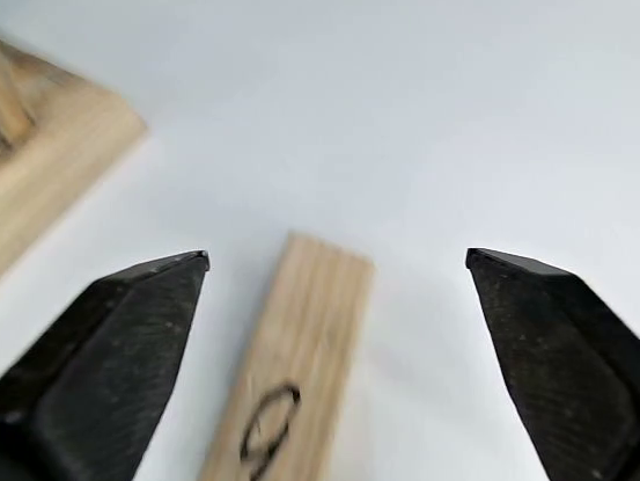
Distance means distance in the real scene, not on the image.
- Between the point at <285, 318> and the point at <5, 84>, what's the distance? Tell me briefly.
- About 0.151 m.
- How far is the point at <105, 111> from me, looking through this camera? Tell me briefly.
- About 0.178 m from the camera.
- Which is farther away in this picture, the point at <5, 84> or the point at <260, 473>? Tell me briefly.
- That's the point at <5, 84>.
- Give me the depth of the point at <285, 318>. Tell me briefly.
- About 0.133 m from the camera.
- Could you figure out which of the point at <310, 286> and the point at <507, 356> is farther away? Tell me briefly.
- My answer is the point at <310, 286>.
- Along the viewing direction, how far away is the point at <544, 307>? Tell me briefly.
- The depth is 0.064 m.
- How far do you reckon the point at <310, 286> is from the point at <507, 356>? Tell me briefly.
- I'd say 0.076 m.
